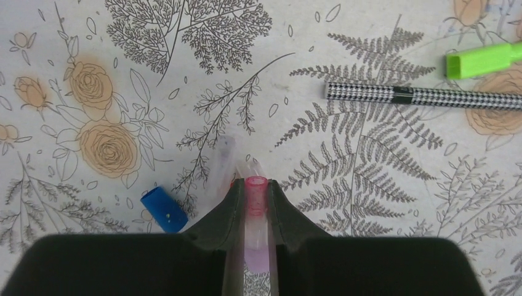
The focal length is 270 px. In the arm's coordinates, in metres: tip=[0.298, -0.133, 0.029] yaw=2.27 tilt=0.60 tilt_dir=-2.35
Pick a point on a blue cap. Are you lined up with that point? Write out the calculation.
Blue cap: pixel (169, 215)
Going straight down, the gripper lands at: (260, 171)
Gap right in the picture ≈ -0.059 m
Gap up in the picture ≈ -0.028 m
Picture right, in the arm's axes = (cos(yaw), sin(yaw)) = (cos(2.27), sin(2.27)) = (-0.644, 0.765)
Picture up, in the arm's axes = (-sin(yaw), cos(yaw)) = (-0.765, -0.644)
Move = gap right × picture right + gap up × picture up = -0.059 × (-0.644, 0.765) + (-0.028) × (-0.765, -0.644) = (0.059, -0.027) m
New position = tip + move = (0.298, -0.133) + (0.059, -0.027) = (0.357, -0.160) m
Distance to move = √(0.059² + (-0.027)²) = 0.065 m
Lined up (within 0.02 m)? 0.065 ≥ 0.02, so no
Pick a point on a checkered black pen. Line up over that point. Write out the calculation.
Checkered black pen: pixel (361, 92)
Going straight down, the gripper lands at: (260, 171)
Gap right in the picture ≈ 0.055 m
Gap up in the picture ≈ 0.050 m
Picture right, in the arm's axes = (cos(yaw), sin(yaw)) = (cos(2.27), sin(2.27)) = (-0.644, 0.765)
Picture up, in the arm's axes = (-sin(yaw), cos(yaw)) = (-0.765, -0.644)
Move = gap right × picture right + gap up × picture up = 0.055 × (-0.644, 0.765) + 0.050 × (-0.765, -0.644) = (-0.074, 0.010) m
New position = tip + move = (0.298, -0.133) + (-0.074, 0.010) = (0.224, -0.123) m
Distance to move = √((-0.074)² + 0.010²) = 0.075 m
Already lined up (within 0.02 m)? 0.075 ≥ 0.02, so no
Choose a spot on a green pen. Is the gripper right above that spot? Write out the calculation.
Green pen: pixel (472, 63)
Going straight down, the gripper lands at: (260, 171)
Gap right in the picture ≈ 0.106 m
Gap up in the picture ≈ 0.066 m
Picture right, in the arm's axes = (cos(yaw), sin(yaw)) = (cos(2.27), sin(2.27)) = (-0.644, 0.765)
Picture up, in the arm's axes = (-sin(yaw), cos(yaw)) = (-0.765, -0.644)
Move = gap right × picture right + gap up × picture up = 0.106 × (-0.644, 0.765) + 0.066 × (-0.765, -0.644) = (-0.119, 0.039) m
New position = tip + move = (0.298, -0.133) + (-0.119, 0.039) = (0.179, -0.094) m
Distance to move = √((-0.119)² + 0.039²) = 0.125 m
Lined up (within 0.02 m)? 0.125 ≥ 0.02, so no
